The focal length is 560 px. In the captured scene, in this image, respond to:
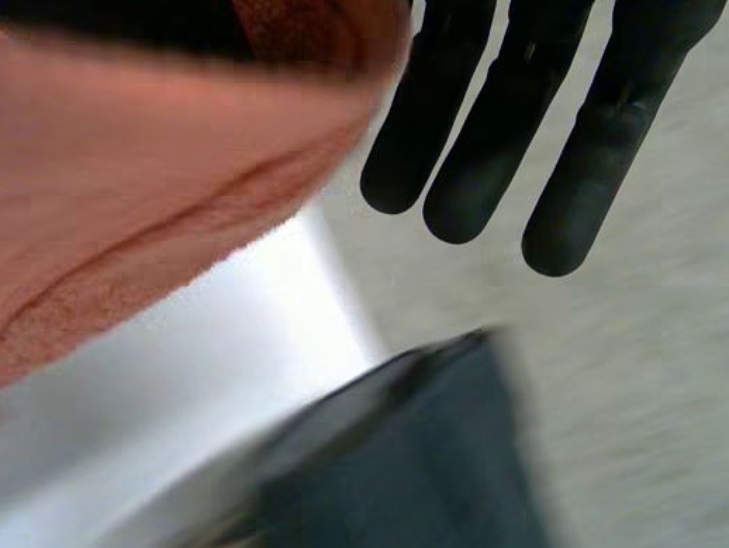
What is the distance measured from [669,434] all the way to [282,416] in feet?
1.275

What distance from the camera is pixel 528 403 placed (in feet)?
1.950

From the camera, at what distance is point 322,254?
0.601 metres

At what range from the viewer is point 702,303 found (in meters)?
0.512

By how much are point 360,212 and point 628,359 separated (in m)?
0.320

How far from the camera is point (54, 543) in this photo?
257mm

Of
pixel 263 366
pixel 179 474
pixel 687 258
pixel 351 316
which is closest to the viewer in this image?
pixel 179 474

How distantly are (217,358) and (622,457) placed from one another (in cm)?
42.9

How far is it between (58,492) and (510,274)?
0.440 metres

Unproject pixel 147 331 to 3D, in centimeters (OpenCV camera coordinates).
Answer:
(-13.5, 3.6, 34.9)

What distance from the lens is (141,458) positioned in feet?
1.019

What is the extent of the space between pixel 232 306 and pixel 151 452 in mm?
138

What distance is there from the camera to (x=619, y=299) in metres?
0.539

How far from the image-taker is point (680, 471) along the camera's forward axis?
1.794 feet

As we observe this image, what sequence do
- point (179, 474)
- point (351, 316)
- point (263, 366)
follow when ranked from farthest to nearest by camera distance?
point (351, 316) > point (263, 366) > point (179, 474)

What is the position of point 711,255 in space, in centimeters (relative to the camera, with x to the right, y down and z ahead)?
(32.4, -1.7, 50.2)

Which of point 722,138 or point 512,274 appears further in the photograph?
point 512,274

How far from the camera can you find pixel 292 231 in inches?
22.07

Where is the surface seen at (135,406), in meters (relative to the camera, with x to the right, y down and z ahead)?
(-0.130, 0.075, 0.321)

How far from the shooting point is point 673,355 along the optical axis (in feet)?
1.740

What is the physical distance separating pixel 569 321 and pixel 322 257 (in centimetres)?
26.6

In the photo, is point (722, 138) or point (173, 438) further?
point (722, 138)

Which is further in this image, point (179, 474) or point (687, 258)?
point (687, 258)
